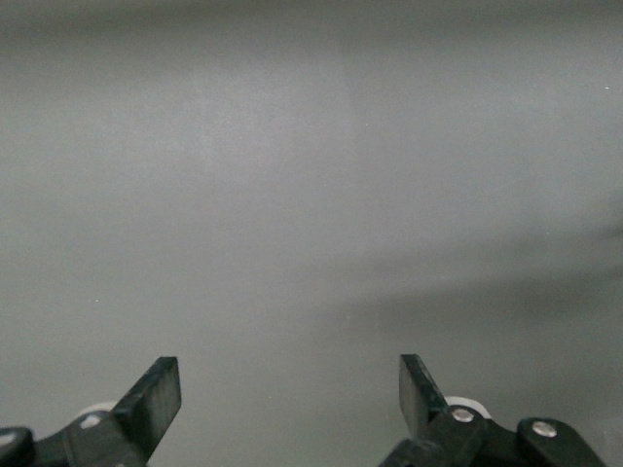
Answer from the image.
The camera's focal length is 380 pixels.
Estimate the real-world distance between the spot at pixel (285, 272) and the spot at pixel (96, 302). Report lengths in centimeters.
29.7 cm
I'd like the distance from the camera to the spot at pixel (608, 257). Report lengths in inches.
22.7 in
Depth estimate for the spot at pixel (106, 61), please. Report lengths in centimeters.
52.4 cm
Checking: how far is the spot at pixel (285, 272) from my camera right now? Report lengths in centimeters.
57.5 cm
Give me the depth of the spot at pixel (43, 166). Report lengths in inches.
21.5 in
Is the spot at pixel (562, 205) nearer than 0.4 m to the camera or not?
No
